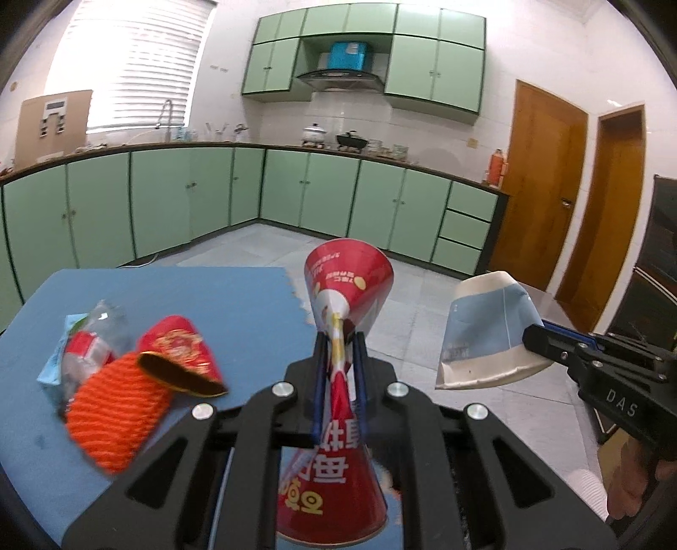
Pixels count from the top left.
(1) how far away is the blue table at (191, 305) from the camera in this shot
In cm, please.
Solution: 32.8 centimeters
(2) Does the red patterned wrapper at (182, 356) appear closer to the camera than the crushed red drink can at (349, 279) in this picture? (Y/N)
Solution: N
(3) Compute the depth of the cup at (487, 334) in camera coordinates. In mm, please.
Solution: 143 millimeters
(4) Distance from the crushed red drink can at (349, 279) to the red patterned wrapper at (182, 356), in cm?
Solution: 18.8 centimeters
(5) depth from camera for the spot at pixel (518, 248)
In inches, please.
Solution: 83.9 inches
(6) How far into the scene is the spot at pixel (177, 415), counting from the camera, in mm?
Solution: 177 millimeters
